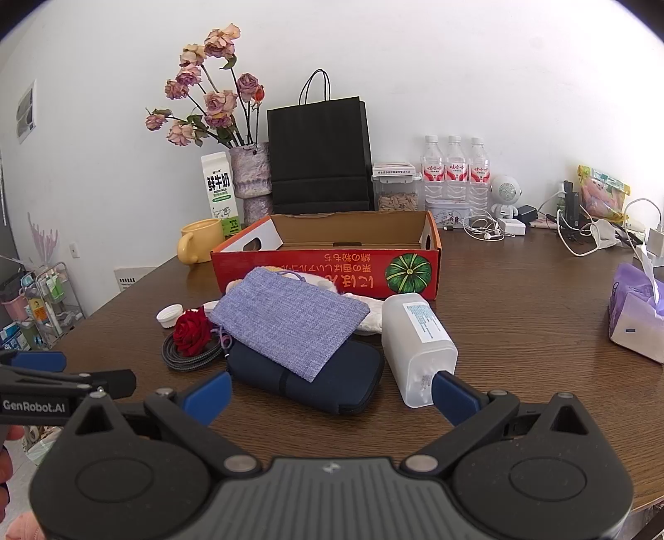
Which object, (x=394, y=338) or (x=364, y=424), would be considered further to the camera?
(x=394, y=338)

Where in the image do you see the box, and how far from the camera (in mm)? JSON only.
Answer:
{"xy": [328, 270], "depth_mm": 403}

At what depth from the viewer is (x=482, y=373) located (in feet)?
0.859

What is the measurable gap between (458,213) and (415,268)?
0.386m

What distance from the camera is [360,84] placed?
679mm

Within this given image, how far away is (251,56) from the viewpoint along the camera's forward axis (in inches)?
26.89

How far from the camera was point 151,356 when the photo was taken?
33.2 centimetres

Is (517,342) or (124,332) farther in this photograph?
(124,332)

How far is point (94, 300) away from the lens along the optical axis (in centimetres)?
138.6

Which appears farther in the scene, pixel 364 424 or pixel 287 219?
pixel 287 219

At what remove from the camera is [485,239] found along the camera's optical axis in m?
0.599

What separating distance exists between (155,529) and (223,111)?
78.8cm

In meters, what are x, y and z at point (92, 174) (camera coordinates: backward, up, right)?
(-1.002, 0.573, -1.095)

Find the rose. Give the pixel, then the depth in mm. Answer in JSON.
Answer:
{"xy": [191, 332], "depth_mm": 316}

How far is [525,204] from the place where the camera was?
0.714 meters

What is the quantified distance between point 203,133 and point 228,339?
660 millimetres

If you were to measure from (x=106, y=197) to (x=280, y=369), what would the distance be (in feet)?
4.424

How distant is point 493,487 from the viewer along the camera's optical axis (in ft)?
0.144

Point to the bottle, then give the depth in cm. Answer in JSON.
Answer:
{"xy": [417, 345], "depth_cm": 21.6}

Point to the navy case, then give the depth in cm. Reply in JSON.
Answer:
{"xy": [307, 380], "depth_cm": 24.1}

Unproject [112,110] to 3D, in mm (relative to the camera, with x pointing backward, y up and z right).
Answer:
(-840, 778, -904)

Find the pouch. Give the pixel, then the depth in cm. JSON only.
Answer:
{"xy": [288, 320], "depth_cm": 28.9}
